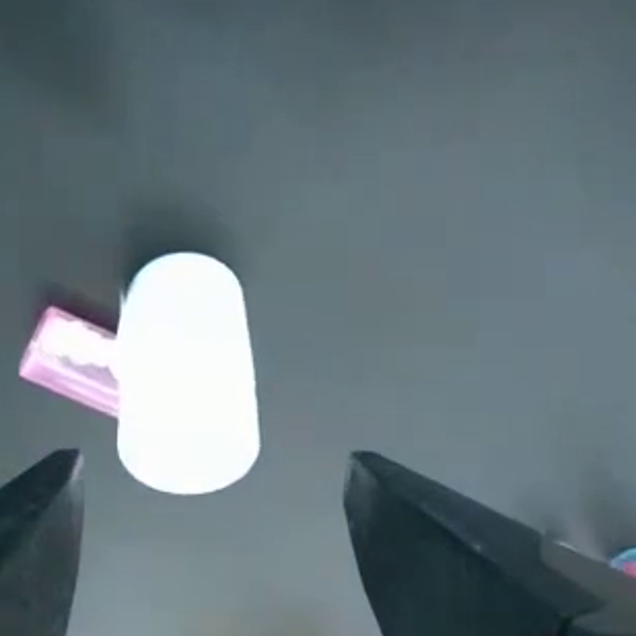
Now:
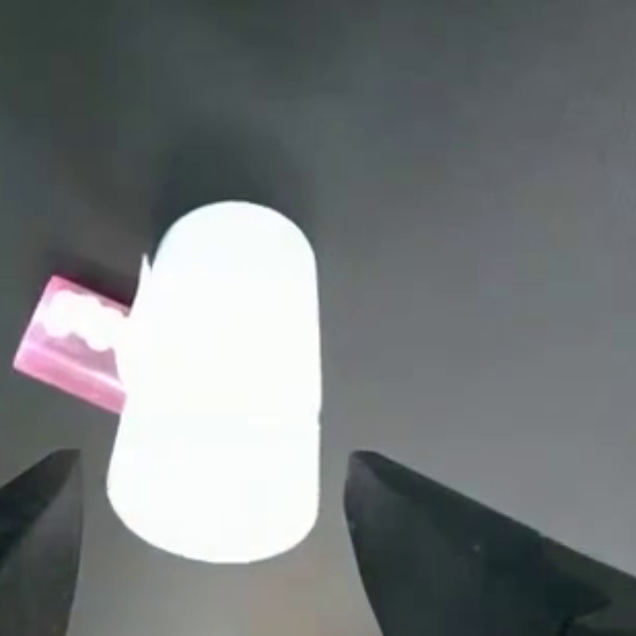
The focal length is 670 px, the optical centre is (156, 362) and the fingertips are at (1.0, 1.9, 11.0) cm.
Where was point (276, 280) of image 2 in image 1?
[218, 316]
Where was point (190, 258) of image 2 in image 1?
[155, 297]
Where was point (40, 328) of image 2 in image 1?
[41, 347]
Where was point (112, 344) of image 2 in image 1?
[106, 362]
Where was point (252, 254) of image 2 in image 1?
[200, 295]
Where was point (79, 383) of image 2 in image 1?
[82, 392]
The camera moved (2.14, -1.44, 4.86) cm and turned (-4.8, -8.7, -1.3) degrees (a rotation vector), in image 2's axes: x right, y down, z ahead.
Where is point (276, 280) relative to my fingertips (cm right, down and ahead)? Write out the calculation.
In image 1: (218, 316)
Lens distortion: small
With the camera's turn undone = (218, 316) rotated by (4.8, 8.7, 1.3) degrees = (326, 260)
Shift in x = 326 - 276 = 50 px
Pixels from centre = 326 - 156 = 170 px
Depth = (focal length × move right - pixels from centre × move ahead) / shift = (670 × 2.14 - 170 × 4.86) / 50 = (1433.8 - 826.2) / 50 = 607.6 / 50 = 12.2 cm
Right of the camera = (x - centre x) × depth / focal length = (276 - 156) × 12.2 / 670 = 2.2 cm
Down from the camera = (y - centre y) × depth / focal length = (280 - 362) × 12.2 / 670 = -1.5 cm
From the fingertips = (right, down, depth) - fingertips = (2.2, -1.5, 12.2) - (1.0, 1.9, 11.0) = (1.2, -3.4, 1.2) cm
If I closed now, would that point be between the fingertips? no
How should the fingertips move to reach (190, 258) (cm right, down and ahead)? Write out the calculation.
In image 1: (155, 297)
Lens distortion: small
With the camera's turn undone = (155, 297) rotated by (4.8, 8.7, 1.3) degrees = (260, 240)
Shift in x = 260 - 190 = 70 px
Pixels from centre = 260 - 156 = 104 px
Depth = (focal length × move right - pixels from centre × move ahead) / shift = (670 × 2.14 - 104 × 4.86) / 70 = (1433.8 - 505.44) / 70 = 928.36 / 70 = 13.3 cm
Right of the camera = (x - centre x) × depth / focal length = (190 - 156) × 13.3 / 670 = 0.7 cm
Down from the camera = (y - centre y) × depth / focal length = (258 - 362) × 13.3 / 670 = -2.1 cm
From the fingertips = (right, down, depth) - fingertips = (0.7, -2.1, 13.3) - (1.0, 1.9, 11.0) = (-0.3, -4.0, 2.3) cm
If I closed now, would that point be between the fingertips? no
